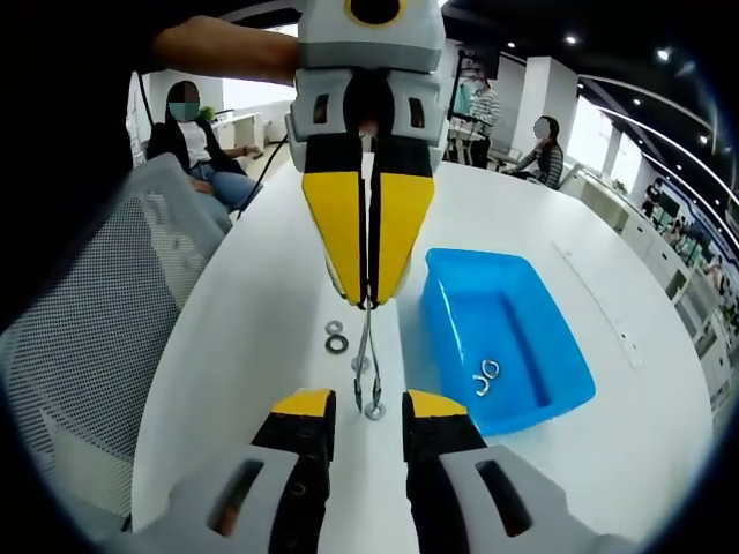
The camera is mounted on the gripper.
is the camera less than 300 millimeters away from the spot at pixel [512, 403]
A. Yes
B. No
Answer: A.
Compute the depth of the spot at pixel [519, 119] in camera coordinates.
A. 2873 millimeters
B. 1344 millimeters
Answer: A.
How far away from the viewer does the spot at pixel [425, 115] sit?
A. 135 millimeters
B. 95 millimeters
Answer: B.
